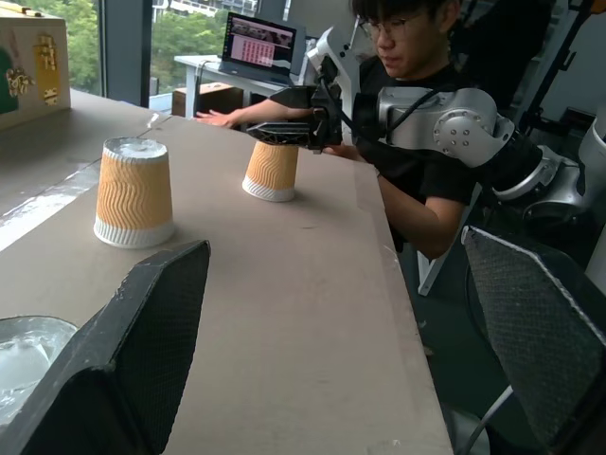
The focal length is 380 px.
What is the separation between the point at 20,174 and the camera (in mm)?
399

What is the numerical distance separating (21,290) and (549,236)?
0.464 metres

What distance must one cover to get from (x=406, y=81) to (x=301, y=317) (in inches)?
27.06

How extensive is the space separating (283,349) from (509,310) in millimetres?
217

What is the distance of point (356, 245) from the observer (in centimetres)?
42.6

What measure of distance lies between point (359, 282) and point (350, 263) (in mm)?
30

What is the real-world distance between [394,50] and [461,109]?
0.491 metres

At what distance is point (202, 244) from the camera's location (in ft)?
0.306

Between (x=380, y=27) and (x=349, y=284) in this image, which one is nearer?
(x=349, y=284)

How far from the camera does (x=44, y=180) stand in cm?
39.9

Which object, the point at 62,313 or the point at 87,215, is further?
the point at 87,215

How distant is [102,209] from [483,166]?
0.366m

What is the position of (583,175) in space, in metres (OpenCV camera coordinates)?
(0.270, -0.052, 0.358)

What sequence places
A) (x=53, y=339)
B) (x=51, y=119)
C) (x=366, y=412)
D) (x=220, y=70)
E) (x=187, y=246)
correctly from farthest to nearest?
(x=220, y=70) → (x=51, y=119) → (x=366, y=412) → (x=53, y=339) → (x=187, y=246)

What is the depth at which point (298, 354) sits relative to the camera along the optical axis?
0.898ft

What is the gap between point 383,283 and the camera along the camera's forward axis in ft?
1.230

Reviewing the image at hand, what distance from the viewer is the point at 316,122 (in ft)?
1.288

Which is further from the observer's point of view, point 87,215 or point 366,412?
point 87,215

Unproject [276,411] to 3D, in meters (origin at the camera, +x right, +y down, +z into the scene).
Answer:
(-0.017, 0.113, 0.231)

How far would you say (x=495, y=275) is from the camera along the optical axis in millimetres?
85

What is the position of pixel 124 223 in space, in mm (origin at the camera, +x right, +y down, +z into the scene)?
(-159, -5, 330)

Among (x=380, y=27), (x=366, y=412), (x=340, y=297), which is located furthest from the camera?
(x=380, y=27)

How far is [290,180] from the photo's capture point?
1.583 feet
